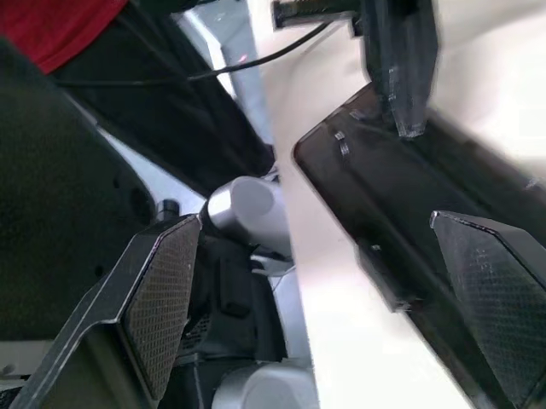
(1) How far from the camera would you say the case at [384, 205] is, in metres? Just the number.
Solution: 0.192
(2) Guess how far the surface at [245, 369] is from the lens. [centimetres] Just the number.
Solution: 33.8
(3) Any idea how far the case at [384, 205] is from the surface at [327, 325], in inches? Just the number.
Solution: 3.0
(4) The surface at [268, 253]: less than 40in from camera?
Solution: yep
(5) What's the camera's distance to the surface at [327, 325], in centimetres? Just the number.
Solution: 19.1
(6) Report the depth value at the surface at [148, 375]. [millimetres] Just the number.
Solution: 64
